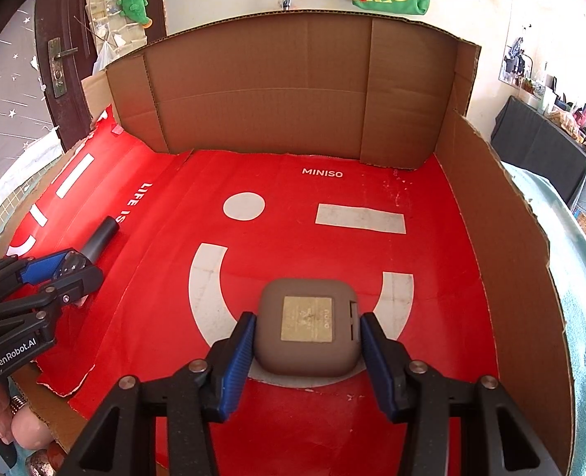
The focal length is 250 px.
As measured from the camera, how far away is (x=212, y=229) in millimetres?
174

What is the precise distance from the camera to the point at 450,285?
0.404 feet

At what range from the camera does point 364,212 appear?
0.598 feet

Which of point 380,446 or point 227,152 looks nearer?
point 380,446

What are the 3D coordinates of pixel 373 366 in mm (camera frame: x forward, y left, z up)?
(83, -30, -49)

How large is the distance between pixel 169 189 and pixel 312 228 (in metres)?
0.13

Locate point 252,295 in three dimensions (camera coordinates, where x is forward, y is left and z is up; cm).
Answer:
(13.8, 2.3, -3.2)

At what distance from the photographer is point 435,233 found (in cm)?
15.5

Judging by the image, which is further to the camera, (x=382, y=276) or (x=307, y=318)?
(x=382, y=276)

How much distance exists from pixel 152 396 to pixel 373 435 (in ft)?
0.31

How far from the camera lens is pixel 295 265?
0.501 ft

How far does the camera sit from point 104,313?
0.13 meters

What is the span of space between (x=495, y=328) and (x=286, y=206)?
158 mm

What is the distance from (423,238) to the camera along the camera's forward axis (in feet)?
0.52

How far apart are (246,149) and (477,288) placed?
22.9 cm

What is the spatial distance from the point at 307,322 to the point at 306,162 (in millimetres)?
161

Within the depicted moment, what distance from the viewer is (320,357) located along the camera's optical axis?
3.80 inches

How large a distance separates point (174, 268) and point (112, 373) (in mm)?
79

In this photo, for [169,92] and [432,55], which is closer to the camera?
[432,55]

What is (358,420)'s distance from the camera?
0.09m

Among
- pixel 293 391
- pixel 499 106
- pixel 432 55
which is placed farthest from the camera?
pixel 499 106

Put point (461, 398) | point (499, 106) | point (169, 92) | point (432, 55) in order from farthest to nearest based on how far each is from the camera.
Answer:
point (499, 106)
point (169, 92)
point (432, 55)
point (461, 398)

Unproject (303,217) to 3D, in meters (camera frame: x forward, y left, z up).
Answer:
(0.181, -0.007, 0.014)
